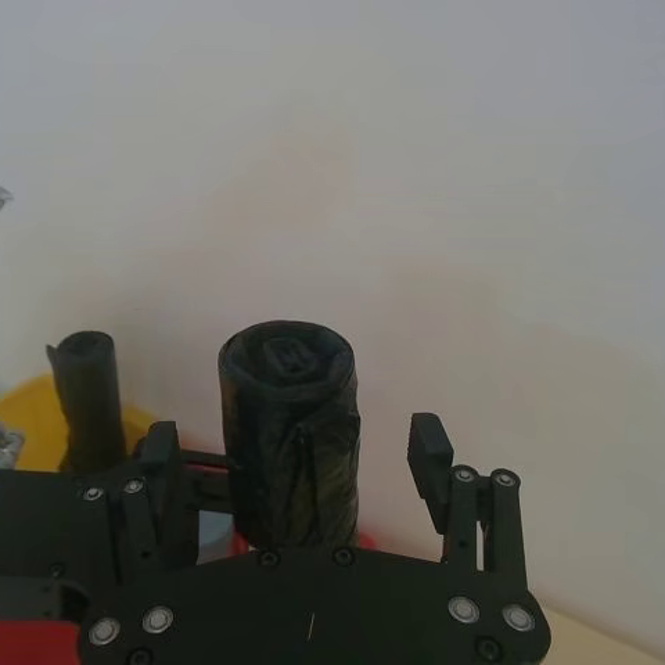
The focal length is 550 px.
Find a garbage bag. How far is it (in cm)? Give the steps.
Location: (83, 359)
Endpoints: (61, 405), (119, 399)
Size in pixels = √((119 - 61)² + (405 - 399)²) = 58 px
Actual size ≈ 4.2 cm
Depth = focal length · actual size / size in pixels = 550 · 4.2 / 58 = 39.8 cm
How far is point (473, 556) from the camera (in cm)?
12.1
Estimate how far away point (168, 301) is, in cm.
41.5
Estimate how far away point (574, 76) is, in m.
0.235
